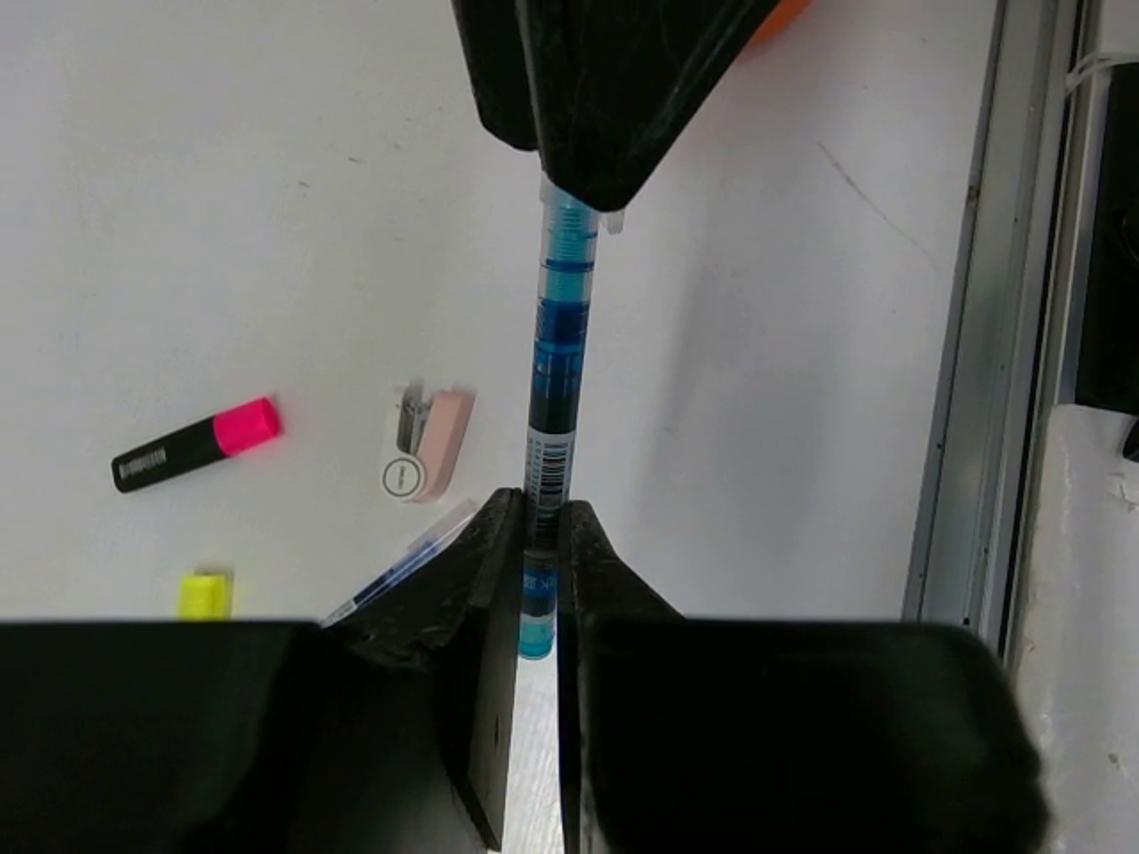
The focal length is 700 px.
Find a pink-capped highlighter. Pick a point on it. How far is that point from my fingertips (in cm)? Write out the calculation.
Where the fingertips would meet: pixel (540, 511), depth ≈ 14.9 cm
Pink-capped highlighter: pixel (226, 435), depth ≈ 40.5 cm
Forward = object depth - fingertip depth = 40.5 - 14.9 = 25.6 cm
Right of the fingertips ≈ -19.4 cm
Down from the fingertips ≈ -1.6 cm
Distance = sqrt(forward^2 + right^2 + down^2) = sqrt(25.6^2 + (-19.4)^2 + (-1.6)^2) = 32.2 cm
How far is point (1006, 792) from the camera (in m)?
0.030
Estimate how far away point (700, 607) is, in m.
0.372
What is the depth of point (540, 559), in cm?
13.7
